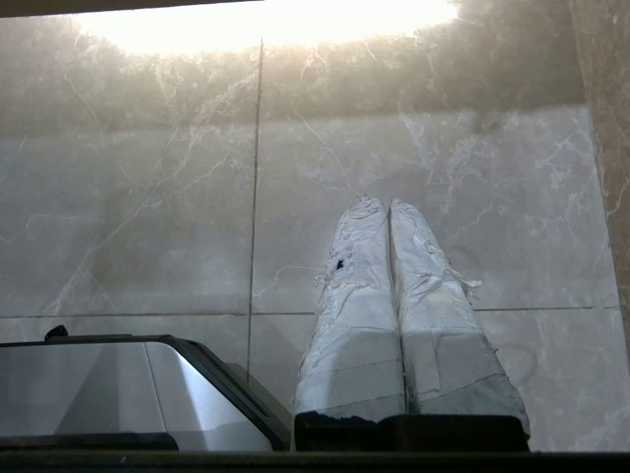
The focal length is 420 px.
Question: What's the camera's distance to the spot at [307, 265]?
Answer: 0.670 m

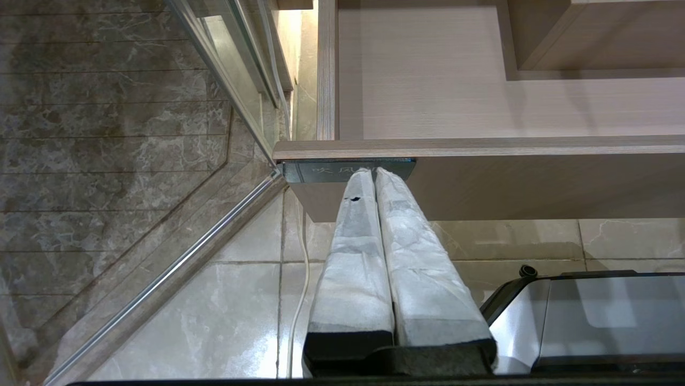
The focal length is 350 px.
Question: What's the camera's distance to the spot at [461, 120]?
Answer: 0.446 m

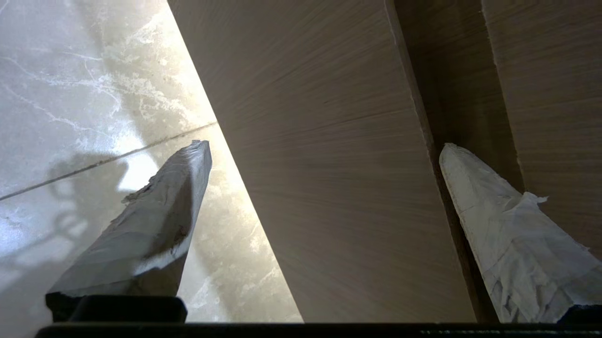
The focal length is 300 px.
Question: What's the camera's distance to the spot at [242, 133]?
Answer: 0.264 m

